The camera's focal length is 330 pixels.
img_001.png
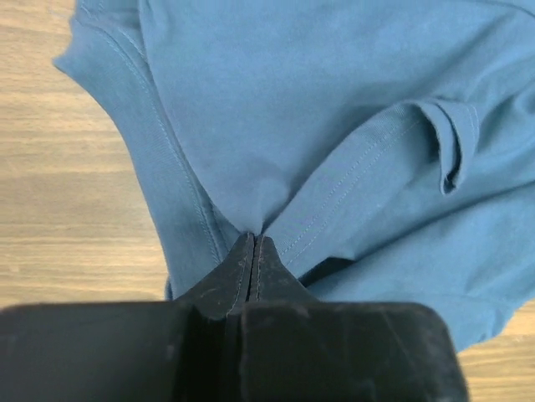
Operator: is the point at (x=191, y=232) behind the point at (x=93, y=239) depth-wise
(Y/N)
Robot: N.
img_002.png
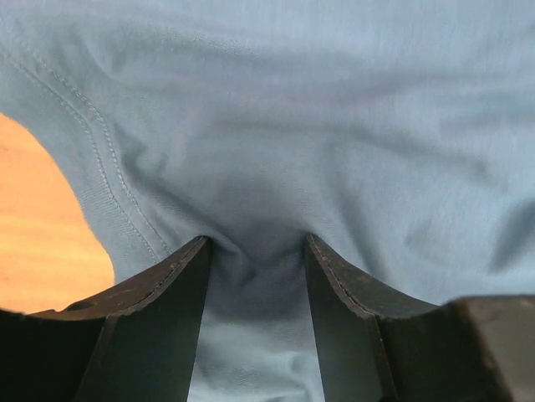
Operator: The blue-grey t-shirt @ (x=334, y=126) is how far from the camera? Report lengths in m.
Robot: About 0.140 metres.
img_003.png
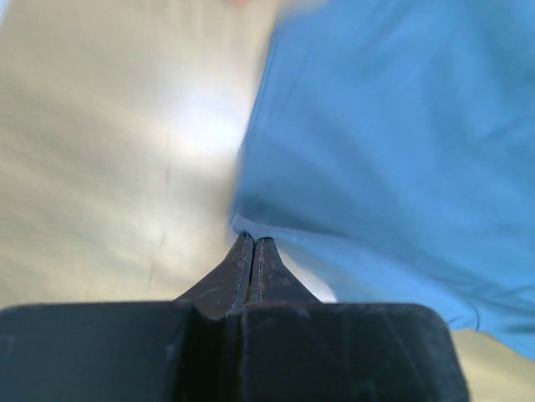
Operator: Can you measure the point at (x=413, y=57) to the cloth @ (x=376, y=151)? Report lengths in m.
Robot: About 0.091 metres.
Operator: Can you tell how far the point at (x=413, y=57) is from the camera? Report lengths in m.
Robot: About 0.296 metres.
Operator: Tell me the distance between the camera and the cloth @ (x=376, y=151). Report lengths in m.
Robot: About 0.306 metres.
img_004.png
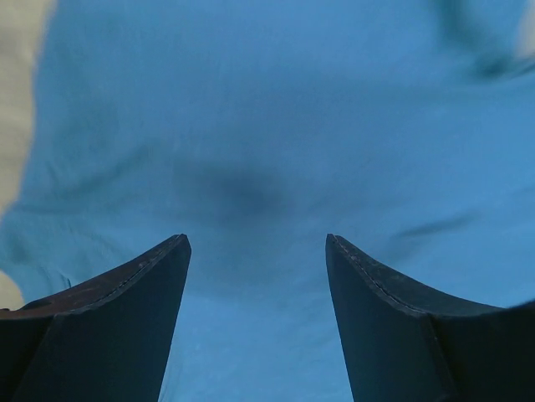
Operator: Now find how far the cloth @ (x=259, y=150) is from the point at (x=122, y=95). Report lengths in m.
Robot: About 0.080 metres.
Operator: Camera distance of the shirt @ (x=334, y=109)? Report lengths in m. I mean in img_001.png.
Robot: About 0.174 metres.
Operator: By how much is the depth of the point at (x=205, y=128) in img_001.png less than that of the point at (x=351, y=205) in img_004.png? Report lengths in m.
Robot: 0.028 metres.
